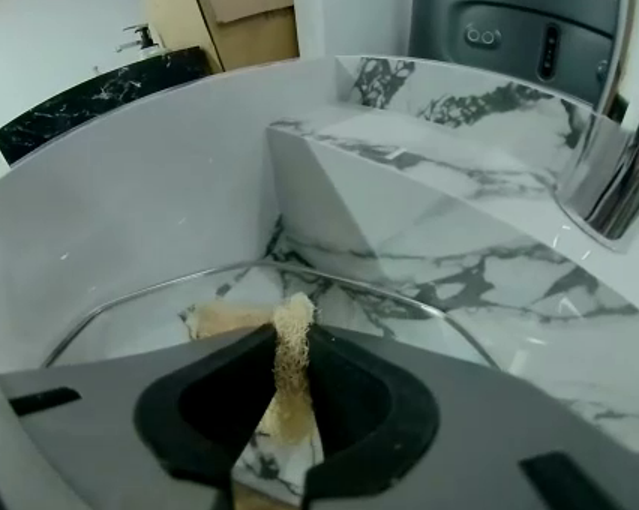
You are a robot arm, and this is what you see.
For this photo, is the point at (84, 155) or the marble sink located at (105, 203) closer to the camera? the point at (84, 155)
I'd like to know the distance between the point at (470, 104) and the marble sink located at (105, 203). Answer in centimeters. around 22.8 cm
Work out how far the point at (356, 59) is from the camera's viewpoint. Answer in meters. around 0.137 m
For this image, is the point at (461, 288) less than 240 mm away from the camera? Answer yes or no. yes
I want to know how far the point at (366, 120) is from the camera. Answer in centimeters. around 13.9 cm
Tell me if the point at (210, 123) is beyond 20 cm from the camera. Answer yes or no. no
